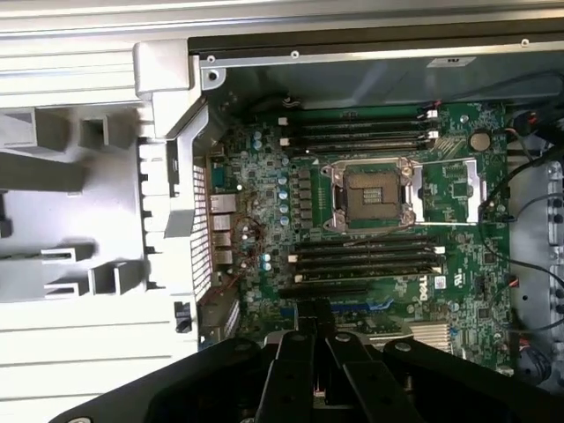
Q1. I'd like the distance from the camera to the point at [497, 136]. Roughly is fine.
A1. 36 centimetres.

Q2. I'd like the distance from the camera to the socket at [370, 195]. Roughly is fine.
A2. 36 centimetres.

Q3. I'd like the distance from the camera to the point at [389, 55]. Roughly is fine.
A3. 20 centimetres.

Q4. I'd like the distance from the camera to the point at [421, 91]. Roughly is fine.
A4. 31 centimetres.

